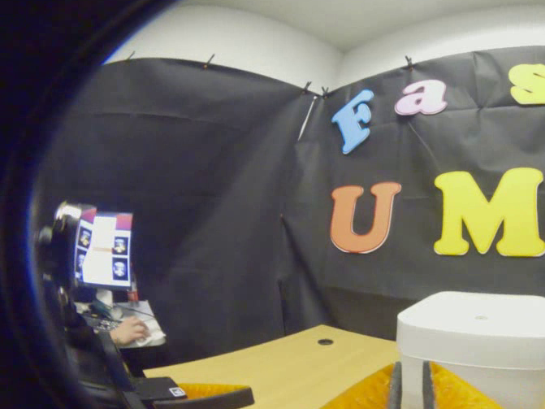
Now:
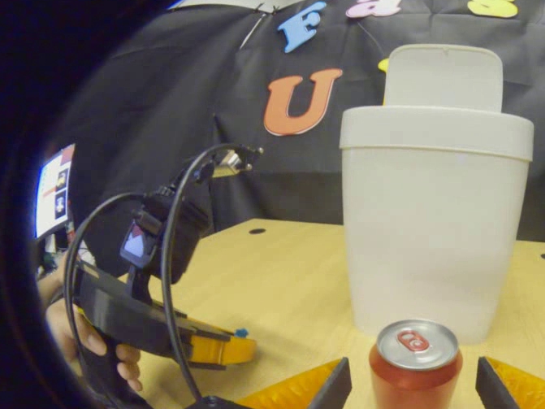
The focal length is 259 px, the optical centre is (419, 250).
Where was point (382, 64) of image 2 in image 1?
[437, 181]
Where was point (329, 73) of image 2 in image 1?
[388, 187]
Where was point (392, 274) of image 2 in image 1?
out of view
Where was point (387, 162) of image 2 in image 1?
hidden
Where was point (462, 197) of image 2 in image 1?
[495, 400]
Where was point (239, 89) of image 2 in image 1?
[302, 193]
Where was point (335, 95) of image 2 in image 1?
[396, 215]
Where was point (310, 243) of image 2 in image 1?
[375, 364]
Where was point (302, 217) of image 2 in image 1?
[369, 329]
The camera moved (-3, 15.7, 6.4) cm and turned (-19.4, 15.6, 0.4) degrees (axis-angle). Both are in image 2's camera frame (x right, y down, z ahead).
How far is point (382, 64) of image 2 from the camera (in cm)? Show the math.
Match in image 1: (437, 181)
Lens distortion: too large to triangulate
Depth: about 62.6 cm
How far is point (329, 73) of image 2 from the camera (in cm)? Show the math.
Match in image 1: (388, 187)
Lens distortion: too large to triangulate
Depth: about 65.5 cm
